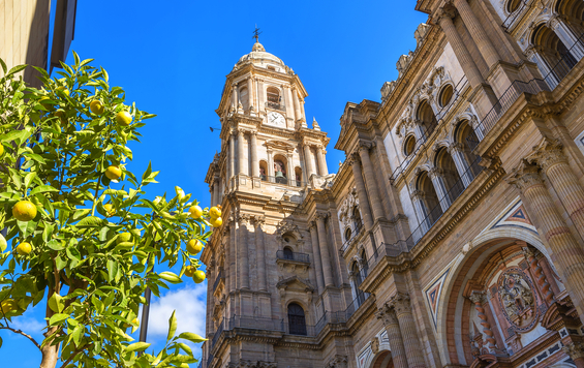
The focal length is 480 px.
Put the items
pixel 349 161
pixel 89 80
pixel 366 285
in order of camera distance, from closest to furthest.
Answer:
pixel 89 80, pixel 366 285, pixel 349 161

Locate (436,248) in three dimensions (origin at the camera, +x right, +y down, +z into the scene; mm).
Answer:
(5745, 2566, 19141)

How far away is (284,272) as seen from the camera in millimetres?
30497

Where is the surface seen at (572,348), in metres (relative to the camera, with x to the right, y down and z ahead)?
(7.71, 4.54, 13.23)

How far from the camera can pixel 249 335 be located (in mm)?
25769

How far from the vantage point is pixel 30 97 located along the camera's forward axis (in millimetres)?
4389

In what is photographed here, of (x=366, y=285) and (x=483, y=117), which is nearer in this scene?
(x=483, y=117)

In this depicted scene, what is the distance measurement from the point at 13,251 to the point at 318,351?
24.9 metres

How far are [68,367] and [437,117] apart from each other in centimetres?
1961

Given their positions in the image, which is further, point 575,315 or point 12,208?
point 575,315

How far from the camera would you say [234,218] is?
3162 centimetres

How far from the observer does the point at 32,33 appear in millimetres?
9415

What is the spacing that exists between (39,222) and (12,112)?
4.24 ft

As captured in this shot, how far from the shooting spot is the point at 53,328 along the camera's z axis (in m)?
4.16

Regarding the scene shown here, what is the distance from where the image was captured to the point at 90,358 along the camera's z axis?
366cm

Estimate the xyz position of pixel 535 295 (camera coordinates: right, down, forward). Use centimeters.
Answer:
(777, 354, 1534)

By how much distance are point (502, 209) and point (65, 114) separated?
1465 cm

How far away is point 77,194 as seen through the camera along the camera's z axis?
4392 millimetres

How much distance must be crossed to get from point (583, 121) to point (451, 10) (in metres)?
8.73

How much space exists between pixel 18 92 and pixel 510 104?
14501 millimetres

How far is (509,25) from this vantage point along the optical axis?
18.2m

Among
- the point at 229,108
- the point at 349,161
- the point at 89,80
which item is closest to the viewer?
the point at 89,80

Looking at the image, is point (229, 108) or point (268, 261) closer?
point (268, 261)
